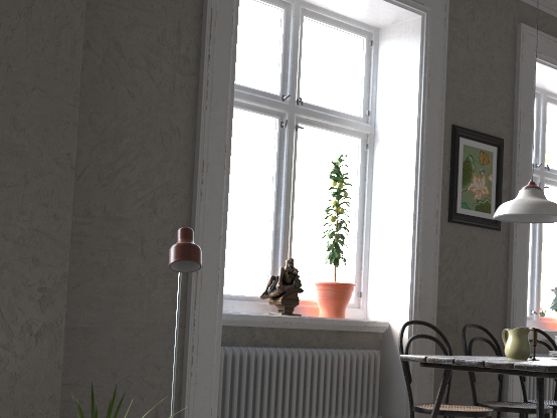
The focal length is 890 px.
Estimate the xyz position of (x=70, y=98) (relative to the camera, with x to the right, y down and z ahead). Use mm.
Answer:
(-847, -447, 3769)

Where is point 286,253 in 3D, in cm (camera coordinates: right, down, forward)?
(4, 26, 515)

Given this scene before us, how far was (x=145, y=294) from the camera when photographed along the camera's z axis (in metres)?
4.14

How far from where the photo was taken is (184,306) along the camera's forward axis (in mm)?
4263

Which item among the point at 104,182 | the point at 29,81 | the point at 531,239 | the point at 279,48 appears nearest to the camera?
the point at 29,81

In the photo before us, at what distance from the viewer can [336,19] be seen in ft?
18.2

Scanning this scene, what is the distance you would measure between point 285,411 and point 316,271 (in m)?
5.31

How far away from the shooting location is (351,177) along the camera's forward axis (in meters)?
10.5

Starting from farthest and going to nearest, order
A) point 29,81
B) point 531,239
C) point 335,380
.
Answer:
point 531,239
point 335,380
point 29,81

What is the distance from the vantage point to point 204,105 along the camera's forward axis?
14.4 feet

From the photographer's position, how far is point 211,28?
4.44 meters

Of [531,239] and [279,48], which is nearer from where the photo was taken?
[279,48]

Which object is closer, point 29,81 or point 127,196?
point 29,81

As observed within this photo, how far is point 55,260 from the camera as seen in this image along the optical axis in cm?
367

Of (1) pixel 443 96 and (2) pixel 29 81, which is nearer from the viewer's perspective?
(2) pixel 29 81

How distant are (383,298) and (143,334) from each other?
181cm

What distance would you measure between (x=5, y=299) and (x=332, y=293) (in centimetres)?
209

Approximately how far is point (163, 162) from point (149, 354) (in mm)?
899

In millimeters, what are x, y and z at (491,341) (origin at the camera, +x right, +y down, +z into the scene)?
(1390, 862, 5704)

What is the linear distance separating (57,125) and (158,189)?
65cm

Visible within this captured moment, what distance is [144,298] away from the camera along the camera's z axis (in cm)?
413

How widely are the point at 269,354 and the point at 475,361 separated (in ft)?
3.75

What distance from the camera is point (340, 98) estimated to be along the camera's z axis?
1044 centimetres
